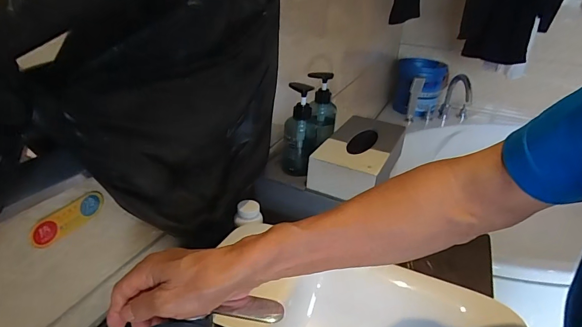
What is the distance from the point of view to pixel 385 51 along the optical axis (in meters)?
1.985

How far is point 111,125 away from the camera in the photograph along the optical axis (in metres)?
0.316

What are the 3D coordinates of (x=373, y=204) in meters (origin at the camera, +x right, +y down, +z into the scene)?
(0.075, 0.038, 0.329)

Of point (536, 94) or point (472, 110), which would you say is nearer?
point (536, 94)

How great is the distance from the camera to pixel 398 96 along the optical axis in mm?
2003

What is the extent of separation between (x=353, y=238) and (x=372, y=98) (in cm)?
184.6

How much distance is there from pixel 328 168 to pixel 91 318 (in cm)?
39.5

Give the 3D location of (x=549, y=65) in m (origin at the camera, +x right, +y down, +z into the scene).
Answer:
(1.141, -0.430, 1.586)

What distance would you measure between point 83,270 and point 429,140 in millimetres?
1603

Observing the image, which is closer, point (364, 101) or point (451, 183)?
point (451, 183)

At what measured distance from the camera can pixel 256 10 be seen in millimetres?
463

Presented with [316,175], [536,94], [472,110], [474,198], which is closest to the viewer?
[474,198]

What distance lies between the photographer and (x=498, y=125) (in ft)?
5.730

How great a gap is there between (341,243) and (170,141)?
0.688 feet

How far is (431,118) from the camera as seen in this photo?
1853mm

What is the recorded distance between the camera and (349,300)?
544 mm

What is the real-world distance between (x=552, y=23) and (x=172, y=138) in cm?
165.3

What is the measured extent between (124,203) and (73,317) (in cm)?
14.6

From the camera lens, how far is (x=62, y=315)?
38.9cm

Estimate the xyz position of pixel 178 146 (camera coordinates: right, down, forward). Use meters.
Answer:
(-0.125, -0.019, 0.406)

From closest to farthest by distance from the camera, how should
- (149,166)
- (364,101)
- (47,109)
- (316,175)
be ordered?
(47,109)
(149,166)
(316,175)
(364,101)

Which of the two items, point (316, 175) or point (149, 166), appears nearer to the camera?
point (149, 166)

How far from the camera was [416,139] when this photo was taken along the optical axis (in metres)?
1.722
